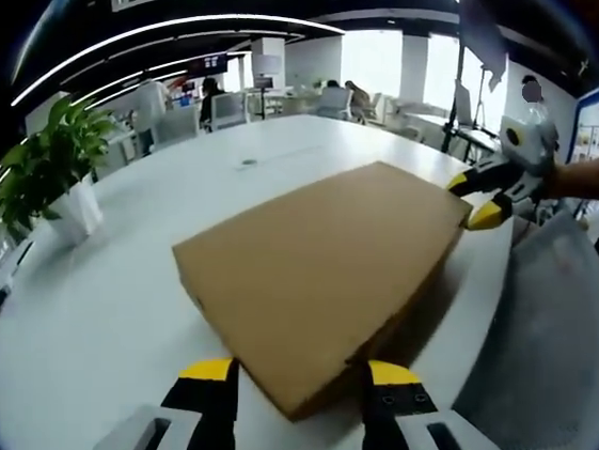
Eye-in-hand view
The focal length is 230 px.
**Question:** So is the spot at x=218, y=129 further from the camera than 1.7 m, would you say? Write 1 for yes and 0 for no.
**Answer:** 1

**Question:** How much farther into the scene does the spot at x=261, y=189 lie than the spot at x=362, y=433? Give it in meters.
**Answer:** The front-to-back separation from the spot at x=362, y=433 back to the spot at x=261, y=189 is 0.326 m.

**Question:** Distance of the spot at x=274, y=311 from the lens? Give it in meters.
**Answer:** In this image, the depth of the spot at x=274, y=311 is roughly 0.115 m.

**Question:** Looking at this photo, is the spot at x=206, y=95 farther from the camera than the spot at x=438, y=115? Write 1 for yes and 0 for no.
**Answer:** 0

**Question:** I'm wondering how far the spot at x=261, y=189 is from the spot at x=206, y=95. Give it in meters.
**Answer:** Taking depth into account, the spot at x=206, y=95 and the spot at x=261, y=189 are 2.470 m apart.

**Question:** Find the distance between the spot at x=151, y=361 and the camera. Give it in meters.
**Answer:** The distance from the camera to the spot at x=151, y=361 is 0.166 m.

**Question:** how far is the spot at x=151, y=361 from the spot at x=438, y=115 in real life
Give it in meters.
**Answer:** A string stretched from the spot at x=438, y=115 to the spot at x=151, y=361 would measure 4.896 m.

